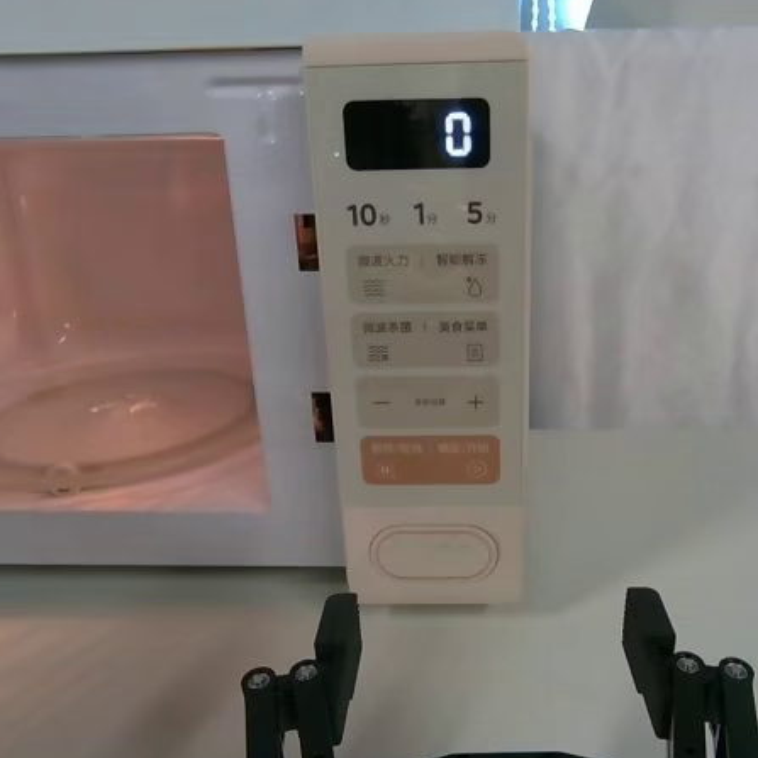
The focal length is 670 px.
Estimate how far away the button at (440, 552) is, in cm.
30.1
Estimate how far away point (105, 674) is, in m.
0.285
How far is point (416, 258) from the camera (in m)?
0.253
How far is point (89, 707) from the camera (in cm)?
26.8
